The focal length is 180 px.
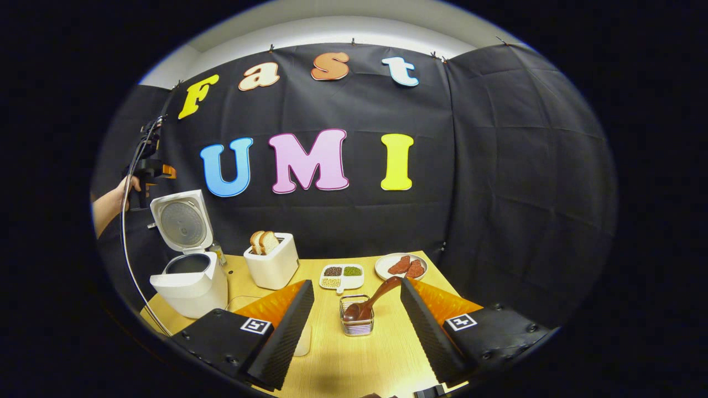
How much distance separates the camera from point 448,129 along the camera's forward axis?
2.830 feet

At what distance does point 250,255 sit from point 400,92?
1095 millimetres

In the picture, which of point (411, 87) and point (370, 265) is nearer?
point (370, 265)

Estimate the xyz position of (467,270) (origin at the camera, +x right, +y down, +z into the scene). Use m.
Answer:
(0.634, 0.437, 0.793)

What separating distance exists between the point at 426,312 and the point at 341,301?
34.9 centimetres

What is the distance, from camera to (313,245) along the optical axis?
2.748 ft

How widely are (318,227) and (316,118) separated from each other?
1.909ft

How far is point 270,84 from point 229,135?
1.152 feet

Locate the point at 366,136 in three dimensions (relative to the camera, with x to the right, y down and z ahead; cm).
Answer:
(5.3, -35.1, 78.4)

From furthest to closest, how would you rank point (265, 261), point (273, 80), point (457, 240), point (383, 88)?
point (457, 240), point (383, 88), point (273, 80), point (265, 261)

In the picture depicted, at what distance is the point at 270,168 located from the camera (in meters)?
0.730

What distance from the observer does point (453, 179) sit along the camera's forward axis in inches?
36.51

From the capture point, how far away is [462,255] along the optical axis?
84.8cm

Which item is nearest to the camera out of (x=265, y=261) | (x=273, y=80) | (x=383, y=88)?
(x=265, y=261)

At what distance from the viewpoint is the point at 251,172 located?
0.712 metres

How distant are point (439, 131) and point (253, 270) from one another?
3.773ft

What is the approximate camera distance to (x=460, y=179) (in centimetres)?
89.0

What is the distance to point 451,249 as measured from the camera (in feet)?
3.071

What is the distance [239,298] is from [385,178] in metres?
0.852

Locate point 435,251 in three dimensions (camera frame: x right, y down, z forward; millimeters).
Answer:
(501, 346, 1000)

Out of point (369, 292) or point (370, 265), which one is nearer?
point (369, 292)

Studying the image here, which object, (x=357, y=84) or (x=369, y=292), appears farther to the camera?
(x=357, y=84)

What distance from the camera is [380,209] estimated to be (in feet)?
2.825
